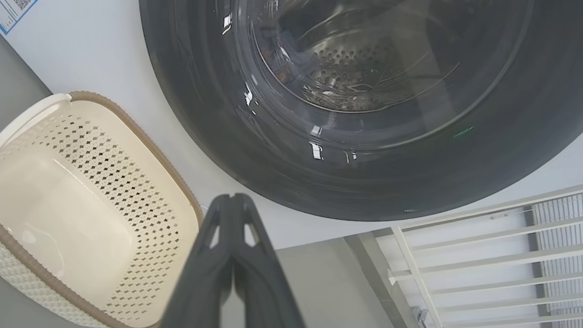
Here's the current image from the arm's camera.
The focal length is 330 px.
Question: Determine the distance from pixel (216, 101) to pixel (415, 90). [m] No need to be exact. Digits only.
Answer: 0.22

Question: How far does the camera sit from pixel (336, 299) in m? No need to be exact. Digits only.
Answer: 1.21

Question: Work out whether pixel (51, 236) or pixel (384, 12) is the more distant one.
Answer: pixel (51, 236)

Question: What distance separates pixel (216, 101) from the camera in m? No need to be exact. Digits only.
Answer: 0.37

Question: Where along the depth axis is pixel (539, 182), counting from the camera in m? No need to be exact. Digits only.
Answer: 0.44

Question: Distance of pixel (415, 90) from the lens in m? No need to be exact. Digits only.
Answer: 0.38

Question: What depth does the camera see pixel (133, 259) at in m? No need to be exact. Digits only.
Answer: 0.48

